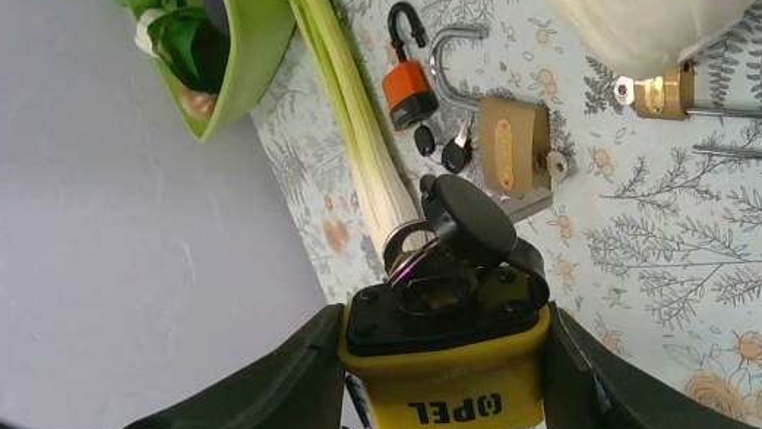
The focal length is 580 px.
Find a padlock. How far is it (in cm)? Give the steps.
Location: (411, 98)
Opposite edges: (393, 5), (415, 123)
Size in the image = √((415 − 393)² + (123 − 5)²) = 120 px
Physical size ≈ 8.9 cm
Depth = focal length × physical size ÷ size in the image = 580 × 8.9 ÷ 120 = 43.0 cm
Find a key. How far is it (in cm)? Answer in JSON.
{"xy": [457, 154], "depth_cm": 43.1}
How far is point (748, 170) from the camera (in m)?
0.273
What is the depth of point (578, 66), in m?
0.326
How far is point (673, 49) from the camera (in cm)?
21.4
